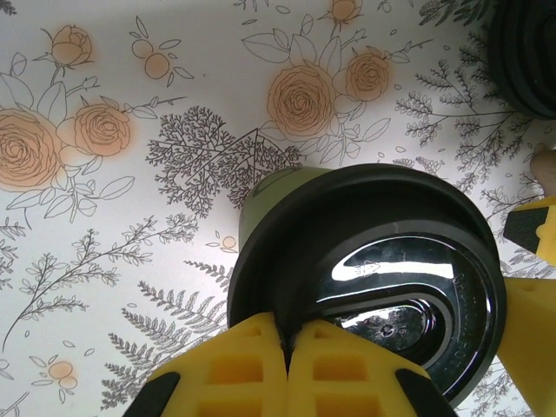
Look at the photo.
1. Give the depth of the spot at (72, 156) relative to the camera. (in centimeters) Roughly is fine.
17 centimeters
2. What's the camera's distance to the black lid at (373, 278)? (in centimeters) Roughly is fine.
9 centimeters
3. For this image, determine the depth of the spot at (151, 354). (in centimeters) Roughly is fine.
21 centimeters
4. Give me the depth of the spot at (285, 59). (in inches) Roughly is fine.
7 inches
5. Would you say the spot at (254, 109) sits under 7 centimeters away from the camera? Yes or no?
no
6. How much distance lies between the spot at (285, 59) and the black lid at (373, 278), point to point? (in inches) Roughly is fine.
5 inches
